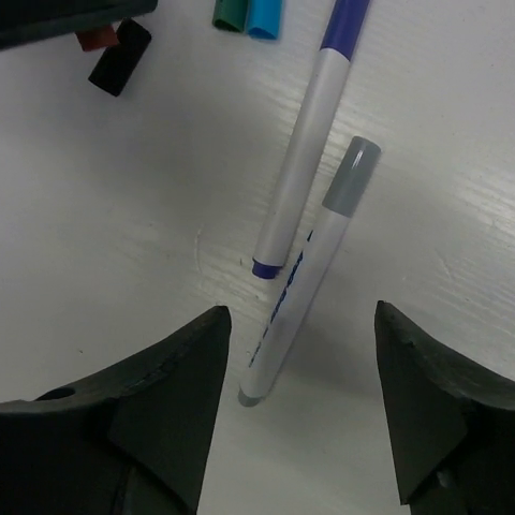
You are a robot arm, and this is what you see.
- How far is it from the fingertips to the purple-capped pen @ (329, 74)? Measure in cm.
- I'd put it at 9.3 centimetres.
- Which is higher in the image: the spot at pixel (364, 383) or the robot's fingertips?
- In the image, the robot's fingertips appear higher than the spot at pixel (364, 383).
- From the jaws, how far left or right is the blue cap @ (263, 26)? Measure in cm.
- 1.4 centimetres left, more or less.
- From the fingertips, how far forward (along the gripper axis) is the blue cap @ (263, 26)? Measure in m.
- About 0.088 metres.
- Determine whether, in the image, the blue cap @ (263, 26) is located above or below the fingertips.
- In the image, the blue cap @ (263, 26) is above the fingertips.
